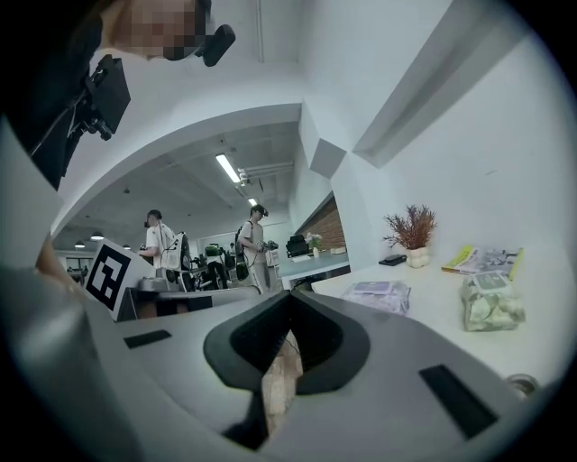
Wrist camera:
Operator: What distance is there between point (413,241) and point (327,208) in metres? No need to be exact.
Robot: 1.6
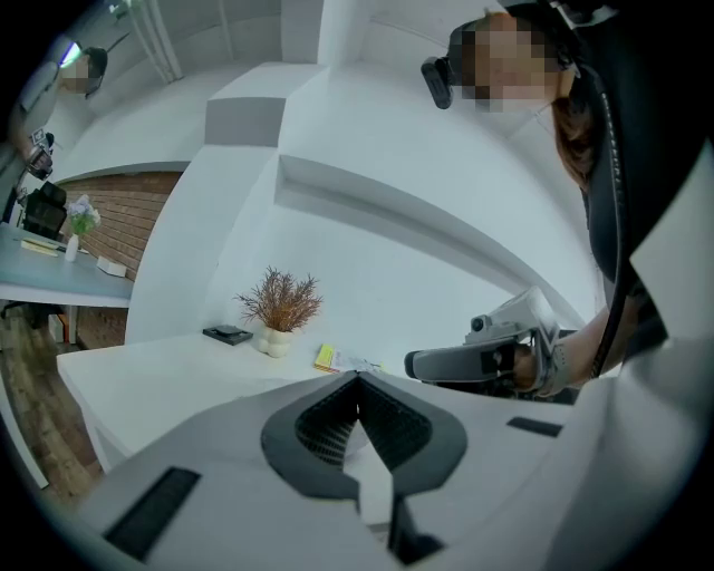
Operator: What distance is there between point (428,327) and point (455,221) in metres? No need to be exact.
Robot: 0.5
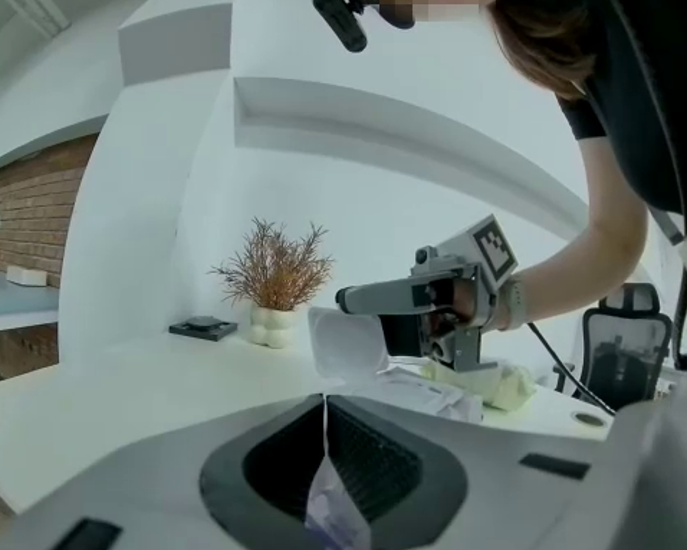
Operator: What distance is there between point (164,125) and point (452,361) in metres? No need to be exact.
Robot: 0.6
